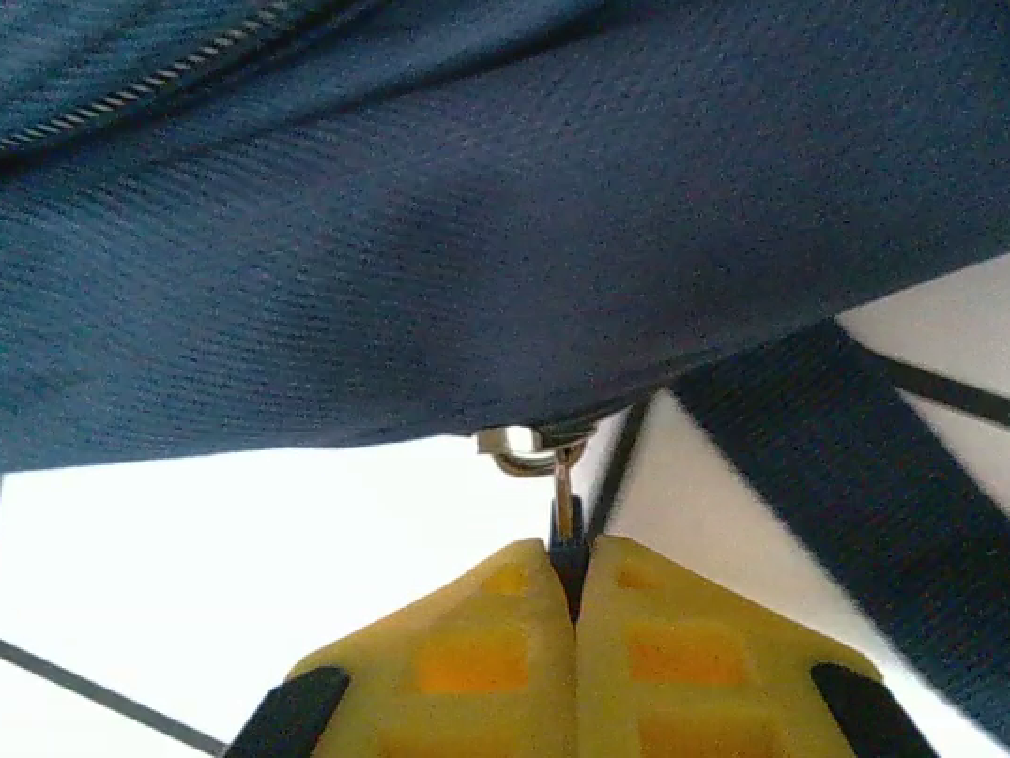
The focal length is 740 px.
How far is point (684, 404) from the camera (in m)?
0.10
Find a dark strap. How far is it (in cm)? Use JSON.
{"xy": [1005, 631], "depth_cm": 9.4}
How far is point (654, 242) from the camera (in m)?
0.07
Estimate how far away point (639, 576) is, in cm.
8.0
